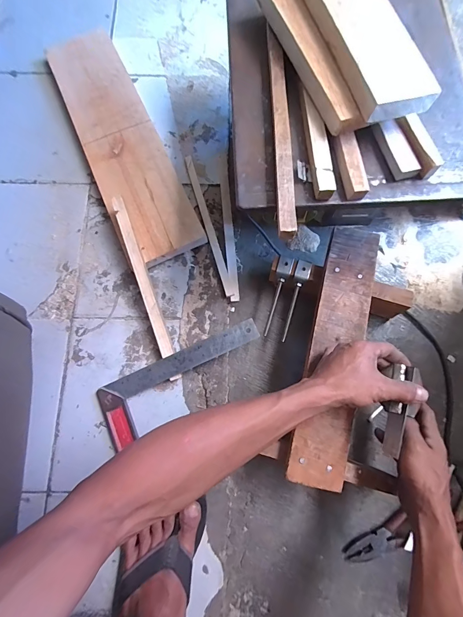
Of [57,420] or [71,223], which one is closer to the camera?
[57,420]

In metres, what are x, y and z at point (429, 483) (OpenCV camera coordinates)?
(0.239, 0.211, 0.370)

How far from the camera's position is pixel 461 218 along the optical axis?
25.49 inches

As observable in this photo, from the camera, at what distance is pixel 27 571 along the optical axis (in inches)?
7.43

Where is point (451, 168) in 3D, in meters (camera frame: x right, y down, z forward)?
(0.289, -0.184, 0.402)

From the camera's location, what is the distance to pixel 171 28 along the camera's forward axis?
76.4 centimetres

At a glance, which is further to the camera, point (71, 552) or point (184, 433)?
point (184, 433)

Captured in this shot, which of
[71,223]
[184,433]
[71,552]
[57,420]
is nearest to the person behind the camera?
[71,552]

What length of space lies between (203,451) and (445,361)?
519 millimetres

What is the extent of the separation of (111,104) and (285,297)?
1.909 feet

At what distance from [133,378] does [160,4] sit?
3.066 feet

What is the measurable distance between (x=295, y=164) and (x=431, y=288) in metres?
0.407

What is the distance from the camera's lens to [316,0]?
0.391 m

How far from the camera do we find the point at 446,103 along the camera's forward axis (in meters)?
0.432

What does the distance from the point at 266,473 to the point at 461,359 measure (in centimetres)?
42.1

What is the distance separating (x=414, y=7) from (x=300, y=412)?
63.6 cm

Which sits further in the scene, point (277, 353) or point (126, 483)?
point (277, 353)

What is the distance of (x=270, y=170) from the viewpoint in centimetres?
41.0

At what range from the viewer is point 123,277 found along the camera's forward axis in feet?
2.000

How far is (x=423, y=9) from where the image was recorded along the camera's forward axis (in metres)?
0.476

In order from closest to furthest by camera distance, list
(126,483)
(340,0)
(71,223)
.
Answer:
(126,483), (340,0), (71,223)

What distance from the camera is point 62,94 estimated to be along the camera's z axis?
2.278 ft

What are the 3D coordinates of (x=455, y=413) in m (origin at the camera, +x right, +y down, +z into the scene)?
(0.402, 0.188, 0.550)
